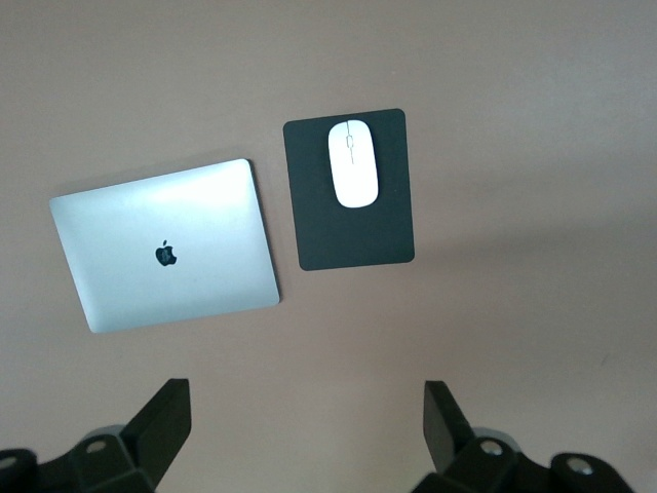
[request] Say the depth of the mouse seen at (350, 138). No need to be exact.
[reply] 51 centimeters
[request] The gripper should point straight at the mouse seen at (350, 138). How far must it move in each in-plane direction? No need to be exact.
[reply] 3 centimeters right, 18 centimeters up
